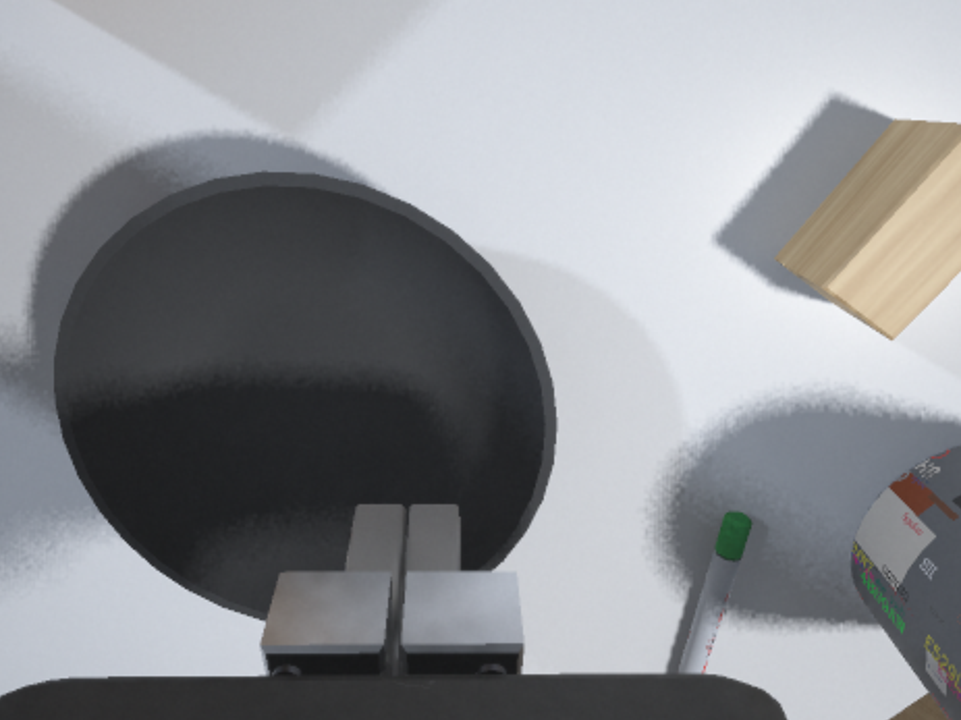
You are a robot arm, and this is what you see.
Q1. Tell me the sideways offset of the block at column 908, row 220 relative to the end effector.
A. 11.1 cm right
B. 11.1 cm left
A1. A

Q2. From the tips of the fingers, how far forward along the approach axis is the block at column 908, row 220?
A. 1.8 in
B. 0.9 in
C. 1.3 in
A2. B

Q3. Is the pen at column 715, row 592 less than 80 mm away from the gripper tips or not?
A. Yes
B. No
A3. B

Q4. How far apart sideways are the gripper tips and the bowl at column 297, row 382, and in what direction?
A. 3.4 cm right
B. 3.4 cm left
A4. B

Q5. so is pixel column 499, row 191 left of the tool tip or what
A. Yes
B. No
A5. B

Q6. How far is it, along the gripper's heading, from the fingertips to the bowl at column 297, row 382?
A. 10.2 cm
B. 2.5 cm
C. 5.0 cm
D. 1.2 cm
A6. C

